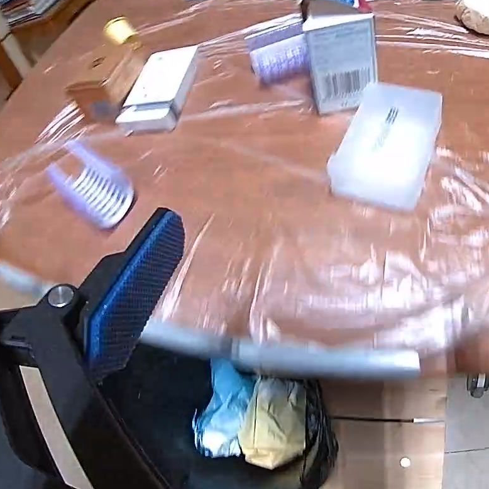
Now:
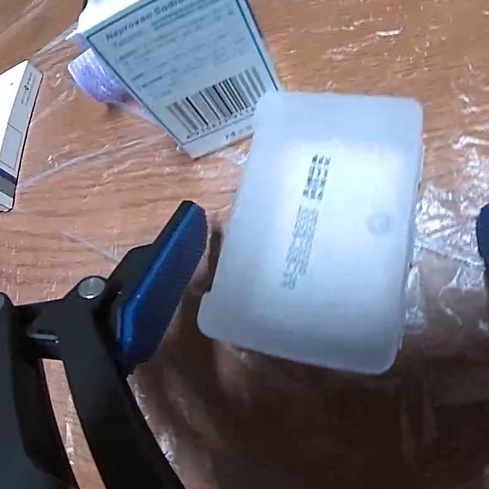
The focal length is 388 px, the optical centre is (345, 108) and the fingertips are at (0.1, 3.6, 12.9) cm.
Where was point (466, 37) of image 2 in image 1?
[473, 79]
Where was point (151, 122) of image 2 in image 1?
[294, 94]
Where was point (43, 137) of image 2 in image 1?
[204, 94]
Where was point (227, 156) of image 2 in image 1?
[340, 115]
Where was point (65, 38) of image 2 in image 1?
[222, 40]
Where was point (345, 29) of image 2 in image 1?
[408, 67]
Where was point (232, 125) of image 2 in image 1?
[347, 98]
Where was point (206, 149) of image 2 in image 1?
[329, 109]
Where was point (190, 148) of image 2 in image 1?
[321, 106]
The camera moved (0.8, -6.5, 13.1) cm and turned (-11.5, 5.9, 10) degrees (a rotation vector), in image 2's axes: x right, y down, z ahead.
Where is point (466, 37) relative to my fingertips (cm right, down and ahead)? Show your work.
In image 1: (473, 79)
Lens distortion: small
With the camera's turn undone = (473, 79) rotated by (11.5, -5.9, -10) degrees = (421, -18)
Parallax in y = -18 - 37 = -55 px
Pixels from centre = -18 - 108 = -126 px
Depth = (focal length * move down - pixels from centre * move ahead) / parallax = (388 * (-6.5) - (-126) * 13.1) / (-55) = (-2522 - (-1650.6)) / (-55) = -871.4 / (-55) = 15.8 cm
Right of the camera ≈ 5.2 cm
Down from the camera ≈ -3.1 cm
From the fingertips = (right, down, depth) - fingertips = (5.2, -3.1, 15.8) - (0.1, 3.6, 12.9) = (5.1, -6.7, 2.9) cm
Between the fingers? no
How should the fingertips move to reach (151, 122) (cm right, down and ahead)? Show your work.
In image 1: (294, 94)
Lens distortion: noticeable, but triangulation still works here
With the camera's turn undone = (294, 94) rotated by (11.5, -5.9, -10) degrees = (242, 27)
Parallax in y = 27 - 122 = -95 px
Pixels from centre = 27 - 108 = -81 px
Depth = (focal length * move down - pixels from centre * move ahead) / parallax = (388 * (-6.5) - (-81) * 13.1) / (-95) = (-2522 - (-1061.1)) / (-95) = -1460.9 / (-95) = 15.4 cm
Right of the camera ≈ -8.5 cm
Down from the camera ≈ 0.6 cm
From the fingertips = (right, down, depth) - fingertips = (-8.5, 0.6, 15.4) - (0.1, 3.6, 12.9) = (-8.6, -3.0, 2.5) cm
Between the fingers? no
